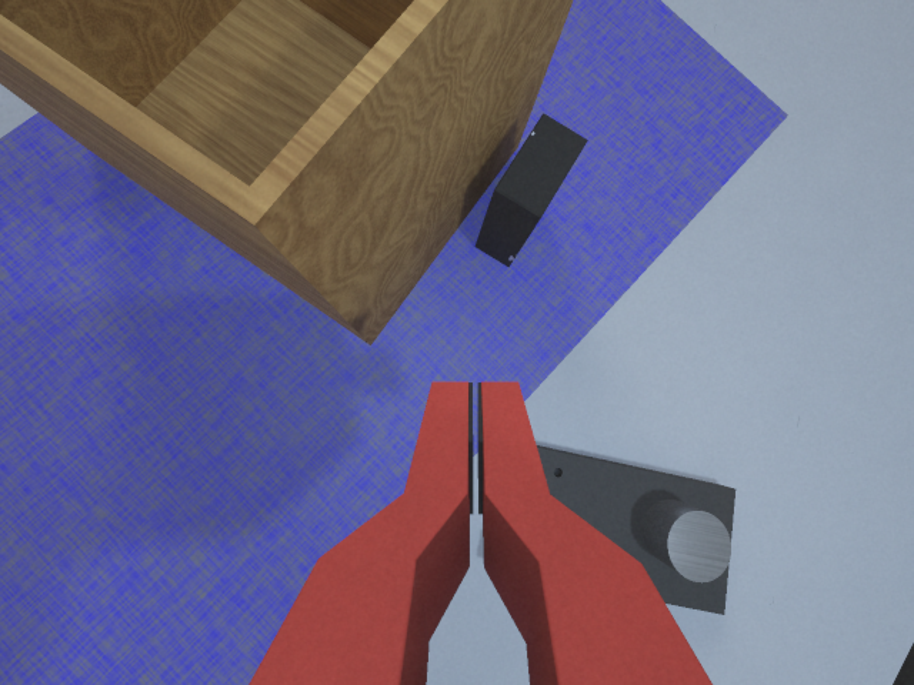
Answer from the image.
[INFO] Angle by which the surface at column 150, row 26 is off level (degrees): 90
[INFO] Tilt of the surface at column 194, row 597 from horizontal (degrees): 0
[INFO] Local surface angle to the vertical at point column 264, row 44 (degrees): 90
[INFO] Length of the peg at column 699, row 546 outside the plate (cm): 2.0
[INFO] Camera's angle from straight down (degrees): 10
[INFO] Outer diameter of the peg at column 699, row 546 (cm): 3.0
